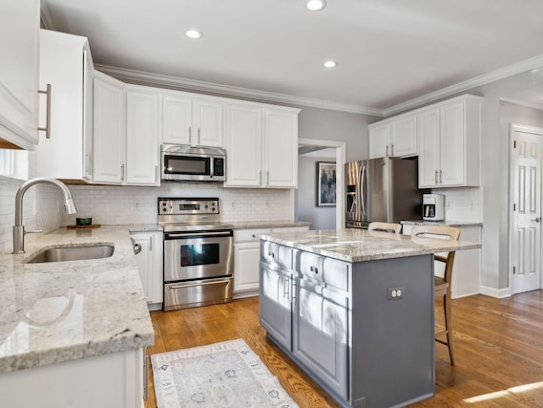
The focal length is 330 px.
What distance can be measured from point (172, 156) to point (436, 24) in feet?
9.30

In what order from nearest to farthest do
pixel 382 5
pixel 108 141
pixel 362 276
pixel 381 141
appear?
pixel 362 276, pixel 382 5, pixel 108 141, pixel 381 141

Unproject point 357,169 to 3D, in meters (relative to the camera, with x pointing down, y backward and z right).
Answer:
(-0.49, -4.77, 1.23)

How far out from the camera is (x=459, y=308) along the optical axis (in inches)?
139

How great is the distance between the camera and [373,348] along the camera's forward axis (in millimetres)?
1729

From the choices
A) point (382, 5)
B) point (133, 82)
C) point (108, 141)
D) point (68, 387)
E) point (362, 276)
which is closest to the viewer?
point (68, 387)

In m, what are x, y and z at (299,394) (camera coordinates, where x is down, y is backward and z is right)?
(1.11, -1.96, 0.16)

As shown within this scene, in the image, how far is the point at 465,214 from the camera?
4204 millimetres

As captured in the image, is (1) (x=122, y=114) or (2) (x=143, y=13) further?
(1) (x=122, y=114)

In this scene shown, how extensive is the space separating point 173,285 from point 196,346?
1.03 meters

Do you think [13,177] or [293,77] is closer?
[13,177]

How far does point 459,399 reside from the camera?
189cm

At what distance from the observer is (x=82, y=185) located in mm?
3584

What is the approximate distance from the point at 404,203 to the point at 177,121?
3041 mm

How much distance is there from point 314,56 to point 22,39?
291 centimetres

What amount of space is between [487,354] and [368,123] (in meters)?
3.78

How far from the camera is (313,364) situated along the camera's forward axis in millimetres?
2002

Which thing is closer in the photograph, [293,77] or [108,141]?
[108,141]

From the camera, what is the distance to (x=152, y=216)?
3946 millimetres

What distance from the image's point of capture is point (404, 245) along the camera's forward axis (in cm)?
199

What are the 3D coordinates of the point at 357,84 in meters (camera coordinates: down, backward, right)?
(-1.53, -4.26, 1.10)

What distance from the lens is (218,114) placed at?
3930 mm

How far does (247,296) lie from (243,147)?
179 centimetres
